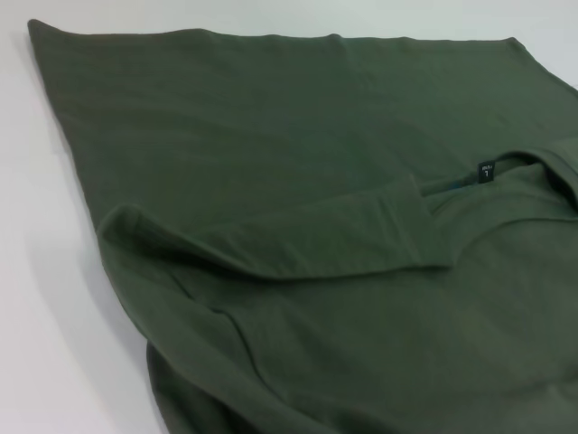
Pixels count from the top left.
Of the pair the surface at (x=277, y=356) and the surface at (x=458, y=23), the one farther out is the surface at (x=458, y=23).
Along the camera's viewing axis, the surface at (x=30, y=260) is 27 cm out.
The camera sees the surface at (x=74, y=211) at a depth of 30 cm.
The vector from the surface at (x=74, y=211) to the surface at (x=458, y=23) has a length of 52 cm.
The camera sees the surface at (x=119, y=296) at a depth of 26 cm.
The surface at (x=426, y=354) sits 28 cm from the camera.
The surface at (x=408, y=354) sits 28 cm from the camera.
